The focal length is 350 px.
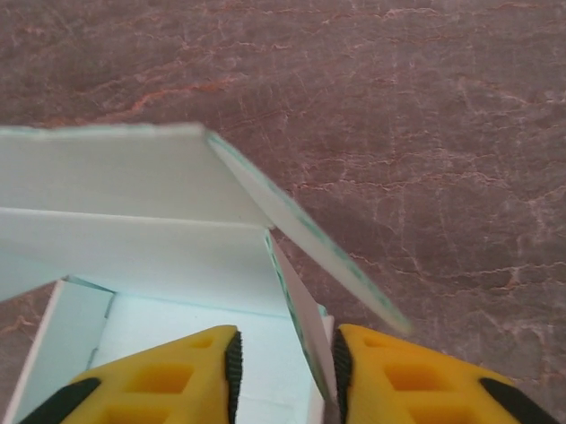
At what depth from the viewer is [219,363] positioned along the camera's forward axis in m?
0.07

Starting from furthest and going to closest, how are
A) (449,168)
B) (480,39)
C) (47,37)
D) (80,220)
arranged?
(47,37) → (480,39) → (449,168) → (80,220)

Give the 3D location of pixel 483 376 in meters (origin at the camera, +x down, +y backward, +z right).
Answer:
(0.030, -0.064, 0.037)

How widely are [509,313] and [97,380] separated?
20.4 cm

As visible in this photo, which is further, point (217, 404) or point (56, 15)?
point (56, 15)

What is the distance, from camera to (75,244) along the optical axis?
136 mm

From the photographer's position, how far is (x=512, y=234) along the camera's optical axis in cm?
20.4

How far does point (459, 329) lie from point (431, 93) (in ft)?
0.52

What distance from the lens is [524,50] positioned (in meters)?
0.24

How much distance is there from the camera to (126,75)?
305 mm

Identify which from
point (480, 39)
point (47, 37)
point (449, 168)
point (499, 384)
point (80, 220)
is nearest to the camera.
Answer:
point (499, 384)

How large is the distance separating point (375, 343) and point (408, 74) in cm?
23.1

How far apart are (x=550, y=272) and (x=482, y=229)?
0.135 ft

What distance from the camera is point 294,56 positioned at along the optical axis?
0.28 m

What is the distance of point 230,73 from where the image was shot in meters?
0.28

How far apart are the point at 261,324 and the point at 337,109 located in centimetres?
15.8

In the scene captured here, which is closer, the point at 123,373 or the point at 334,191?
the point at 123,373

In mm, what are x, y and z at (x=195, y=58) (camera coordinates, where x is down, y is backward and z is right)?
(-131, -298, -75)

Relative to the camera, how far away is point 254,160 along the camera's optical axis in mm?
252

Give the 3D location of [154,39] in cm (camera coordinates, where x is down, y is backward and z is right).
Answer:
(-15.6, -31.5, -11.6)

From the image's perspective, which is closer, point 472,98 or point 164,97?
point 472,98

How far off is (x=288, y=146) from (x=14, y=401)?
0.22m

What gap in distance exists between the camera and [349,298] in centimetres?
20.8
